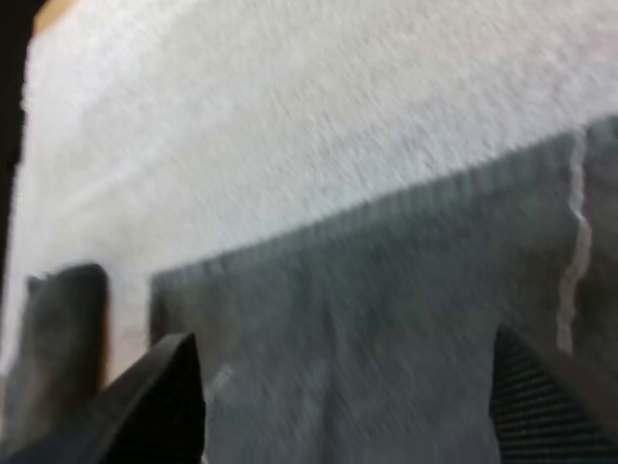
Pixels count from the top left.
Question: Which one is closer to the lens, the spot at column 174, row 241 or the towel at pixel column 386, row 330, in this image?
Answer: the towel at pixel column 386, row 330

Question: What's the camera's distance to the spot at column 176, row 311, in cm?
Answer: 36.2 centimetres

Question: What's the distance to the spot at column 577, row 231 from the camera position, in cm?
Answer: 18.4 centimetres

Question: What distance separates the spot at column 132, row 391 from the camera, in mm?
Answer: 87 millimetres

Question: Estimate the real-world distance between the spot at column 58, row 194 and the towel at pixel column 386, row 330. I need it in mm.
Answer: 450 millimetres

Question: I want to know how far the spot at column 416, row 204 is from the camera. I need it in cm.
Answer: 23.4 centimetres

